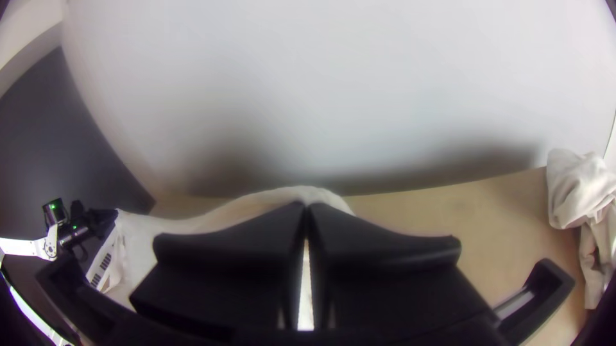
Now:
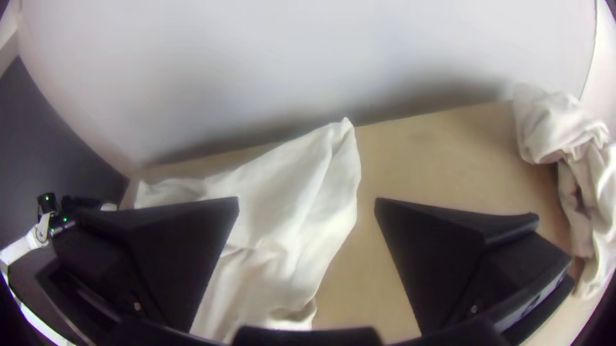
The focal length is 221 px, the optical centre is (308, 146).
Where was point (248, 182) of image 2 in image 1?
hidden
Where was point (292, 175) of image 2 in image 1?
hidden
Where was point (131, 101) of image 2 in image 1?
[172, 128]
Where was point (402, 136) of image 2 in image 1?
[442, 204]
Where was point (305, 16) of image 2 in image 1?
[359, 77]
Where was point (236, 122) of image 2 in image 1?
[277, 170]
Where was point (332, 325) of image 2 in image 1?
out of view
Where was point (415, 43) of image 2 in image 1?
[460, 110]
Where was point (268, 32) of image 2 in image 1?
[322, 88]
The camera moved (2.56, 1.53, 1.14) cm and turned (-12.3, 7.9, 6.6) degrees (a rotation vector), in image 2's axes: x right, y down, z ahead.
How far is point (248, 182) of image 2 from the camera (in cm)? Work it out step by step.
Same point in image 1: hidden, so can't triangulate
Depth: about 28.1 cm
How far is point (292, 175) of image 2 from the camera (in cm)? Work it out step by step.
Same point in image 1: hidden, so can't triangulate
Depth: about 27.2 cm
